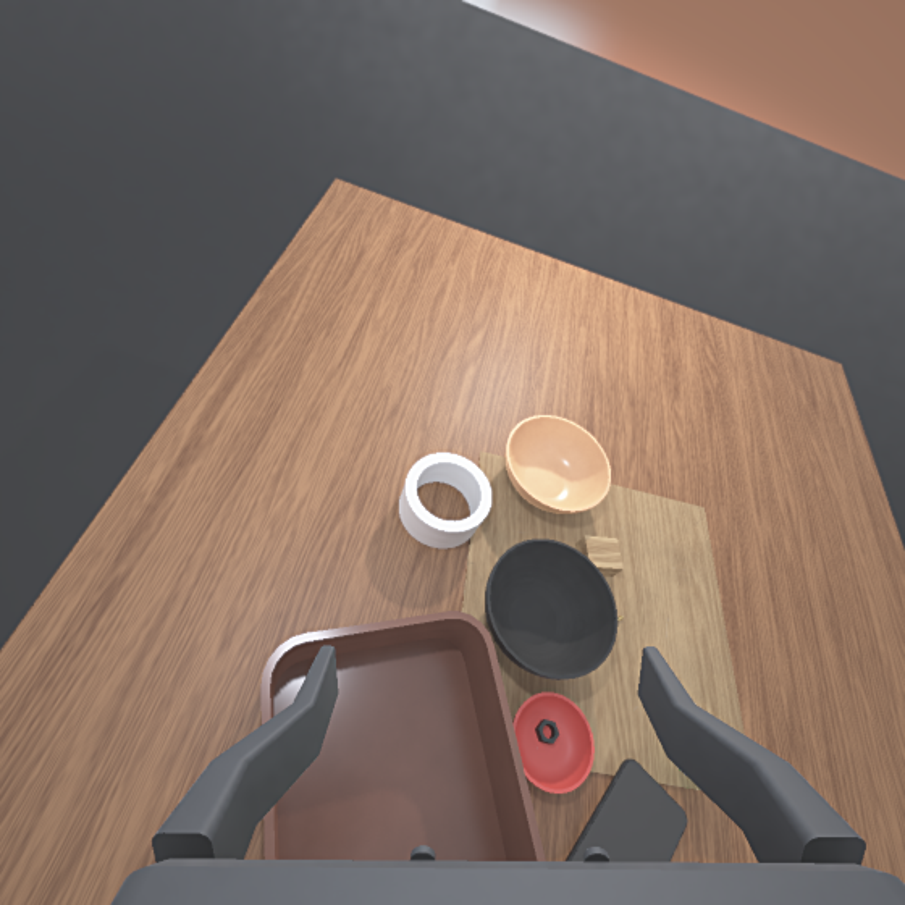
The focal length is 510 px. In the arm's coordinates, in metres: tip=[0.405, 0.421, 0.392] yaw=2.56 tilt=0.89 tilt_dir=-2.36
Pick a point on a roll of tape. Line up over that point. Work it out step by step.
Roll of tape: at (459, 480)
Going straight down, the gripper lands at: (368, 743)
Error right in the picture ~ 0.081 m
Error up in the picture ~ 0.278 m
Picture right, in the arm's axes = (cos(yaw), sin(yaw)) = (cos(2.56), sin(2.56)) = (-0.836, 0.549)
Picture up, in the arm's axes = (-sin(yaw), cos(yaw)) = (-0.549, -0.836)
Move = error right * picture right + error up * picture up = 0.081 * (-0.836, 0.549) + 0.278 * (-0.549, -0.836) = (-0.220, -0.188) m
Target = tip + move = (0.405, 0.421) + (-0.220, -0.188) = (0.185, 0.233) m
Distance to move = sqrt((-0.220)**2 + (-0.188)**2) = 0.289 m
Lined up before the move (within 0.02 m)? 0.289 >= 0.02, so no
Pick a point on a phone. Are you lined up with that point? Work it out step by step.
Phone: at (634, 820)
Going straight down, the gripper lands at: (368, 743)
Error right in the picture ~ 0.254 m
Error up in the picture ~ -0.057 m
Picture right, in the arm's axes = (cos(yaw), sin(yaw)) = (cos(2.56), sin(2.56)) = (-0.836, 0.549)
Picture up, in the arm's axes = (-sin(yaw), cos(yaw)) = (-0.549, -0.836)
Move = error right * picture right + error up * picture up = 0.254 * (-0.836, 0.549) + (-0.057) * (-0.549, -0.836) = (-0.181, 0.187) m
Target = tip + move = (0.405, 0.421) + (-0.181, 0.187) = (0.224, 0.608) m
Distance to move = sqrt((-0.181)**2 + 0.187**2) = 0.260 m
Lined up (within 0.02 m)? 0.260 >= 0.02, so no
